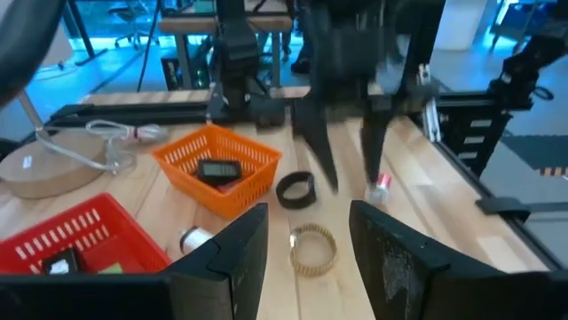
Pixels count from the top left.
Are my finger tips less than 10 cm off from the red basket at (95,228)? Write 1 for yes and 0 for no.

0

